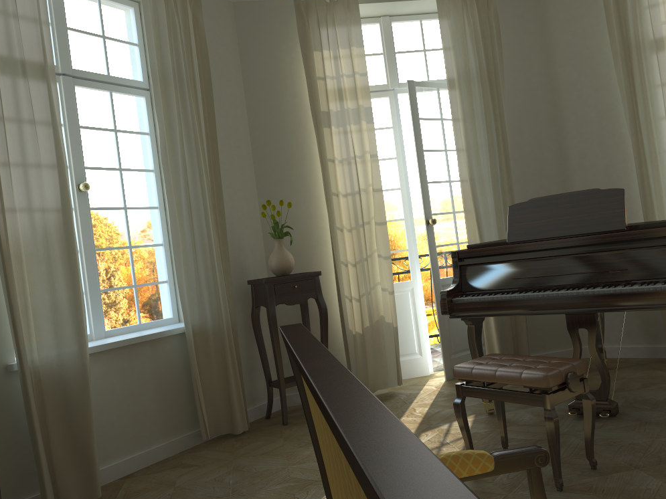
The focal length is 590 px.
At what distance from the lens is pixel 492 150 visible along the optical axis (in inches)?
205

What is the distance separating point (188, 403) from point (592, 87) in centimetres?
432

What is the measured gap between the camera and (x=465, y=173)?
5.16 metres

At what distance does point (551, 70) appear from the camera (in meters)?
5.47

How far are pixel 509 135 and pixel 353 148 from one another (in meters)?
1.50

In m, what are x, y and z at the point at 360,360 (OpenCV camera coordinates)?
(0.23, 0.93, 4.96)

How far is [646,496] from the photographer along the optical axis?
261 centimetres

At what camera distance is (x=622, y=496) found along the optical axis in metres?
2.64

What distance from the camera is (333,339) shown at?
513 cm

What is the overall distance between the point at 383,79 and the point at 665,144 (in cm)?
247

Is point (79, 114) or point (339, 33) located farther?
point (339, 33)

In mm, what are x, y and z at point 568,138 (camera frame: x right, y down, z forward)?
(2151, -1011, 5420)

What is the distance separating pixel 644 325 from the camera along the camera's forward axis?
515 cm

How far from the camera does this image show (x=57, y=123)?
3.44 metres

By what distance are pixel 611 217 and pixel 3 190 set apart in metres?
3.48

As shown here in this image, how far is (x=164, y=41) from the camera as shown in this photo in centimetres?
422

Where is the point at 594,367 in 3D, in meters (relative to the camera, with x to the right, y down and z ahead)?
(2.23, 1.01, 5.04)

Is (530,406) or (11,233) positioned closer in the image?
(11,233)

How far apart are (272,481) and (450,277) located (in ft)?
8.78

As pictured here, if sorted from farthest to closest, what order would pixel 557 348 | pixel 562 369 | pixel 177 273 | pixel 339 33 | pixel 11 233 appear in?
1. pixel 557 348
2. pixel 339 33
3. pixel 177 273
4. pixel 11 233
5. pixel 562 369

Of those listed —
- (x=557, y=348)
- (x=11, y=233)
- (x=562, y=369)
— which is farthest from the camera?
(x=557, y=348)

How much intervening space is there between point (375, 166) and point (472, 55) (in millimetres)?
1341

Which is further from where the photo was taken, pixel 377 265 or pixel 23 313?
pixel 377 265
